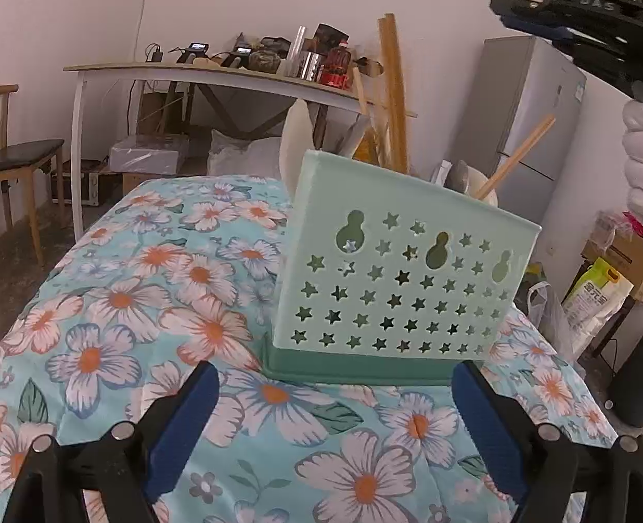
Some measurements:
(1) how about the floral tablecloth at 165,327, is it farther than 0.3 m from the camera
True or false?
Solution: False.
(2) Which is the more faraway one, the white spoon at 298,140 or the grey fridge at 529,114?
Solution: grey fridge
(3) Tell me how far into the scene the mint-green utensil caddy at 404,291 sits, measured from the camera. I need it in m. No need to be exact. Just the number.
Solution: 0.19
(4) From the camera's viewpoint, is the surface at 532,44 closer in than the surface at 383,328? True or false?
Solution: False.
(5) What's the 3D distance the white spoon at 298,140 to the mint-green utensil caddy at 404,291, in m? No need to be exact. Just the number.
Solution: 0.11
(6) Please estimate how far the surface at 568,196 lies from the surface at 532,44. I need it in m. No need to be exact. Just the number.
Solution: 1.07
(7) Can you estimate how far the grey fridge at 529,114 is from the floral tablecloth at 165,327, in m? No need to be exact. Just the number.
Solution: 2.16
(8) What distance separates the surface at 568,196 from the camera, in m? No need to be exact. Just the number.
Solution: 1.71
